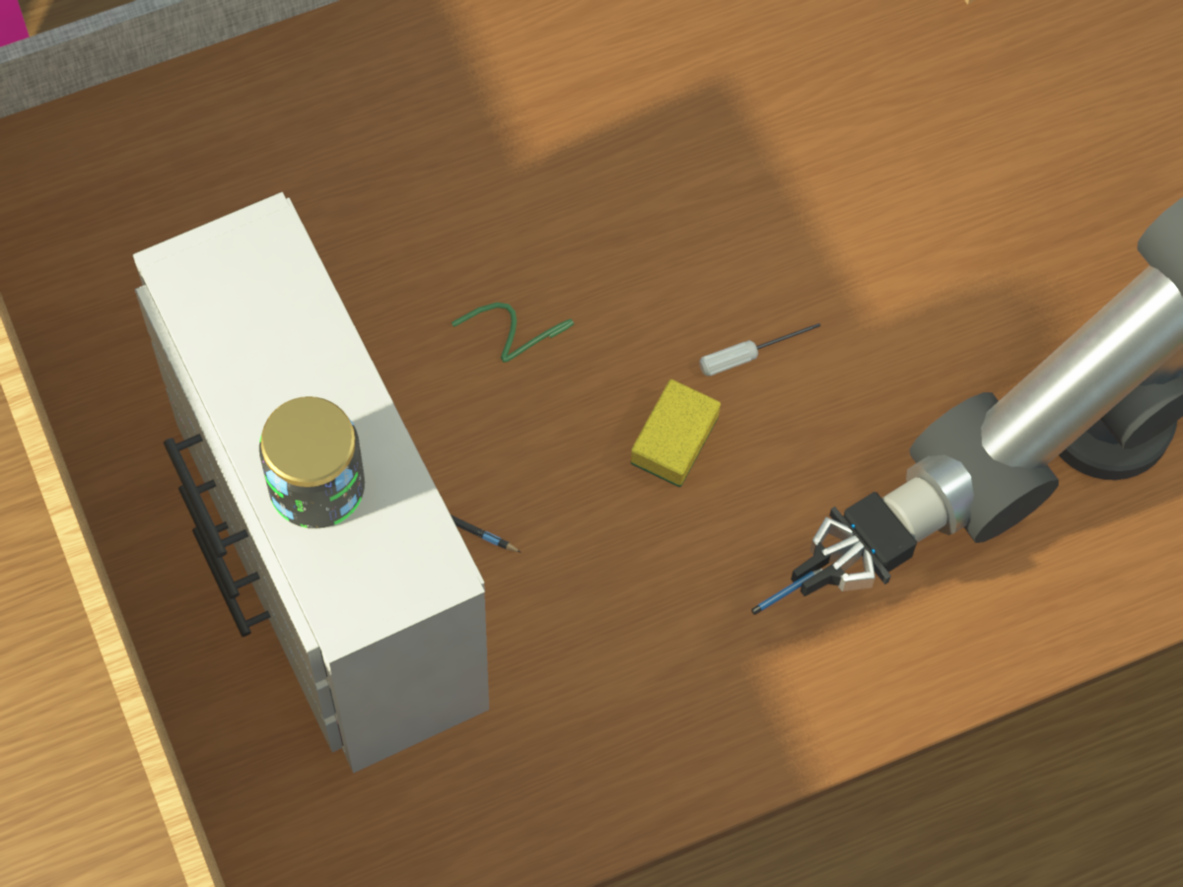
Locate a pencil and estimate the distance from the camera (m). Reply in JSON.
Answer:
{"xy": [483, 534], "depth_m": 2.809}

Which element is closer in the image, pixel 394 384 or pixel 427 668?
pixel 427 668

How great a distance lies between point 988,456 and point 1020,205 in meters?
0.404

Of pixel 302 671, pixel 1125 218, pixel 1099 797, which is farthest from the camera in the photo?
pixel 1099 797

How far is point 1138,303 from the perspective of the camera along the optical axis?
8.501 feet

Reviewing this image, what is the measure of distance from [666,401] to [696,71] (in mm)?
435

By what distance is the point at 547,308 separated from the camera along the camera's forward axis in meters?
2.921

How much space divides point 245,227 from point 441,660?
1.494 ft

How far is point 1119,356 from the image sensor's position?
102.80 inches

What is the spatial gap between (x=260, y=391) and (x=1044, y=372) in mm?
791

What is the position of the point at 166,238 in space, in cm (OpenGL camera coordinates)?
(-47.3, 22.8, -294.2)

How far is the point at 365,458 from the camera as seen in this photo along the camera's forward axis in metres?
2.446

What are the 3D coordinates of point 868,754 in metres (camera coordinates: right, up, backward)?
(0.286, -0.322, -2.736)

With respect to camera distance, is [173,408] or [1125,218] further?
[1125,218]

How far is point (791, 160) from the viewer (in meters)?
2.999

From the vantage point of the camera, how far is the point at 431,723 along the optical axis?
105.94 inches

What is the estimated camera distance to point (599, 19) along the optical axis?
3063 mm

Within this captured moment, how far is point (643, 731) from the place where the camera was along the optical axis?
8.988 ft
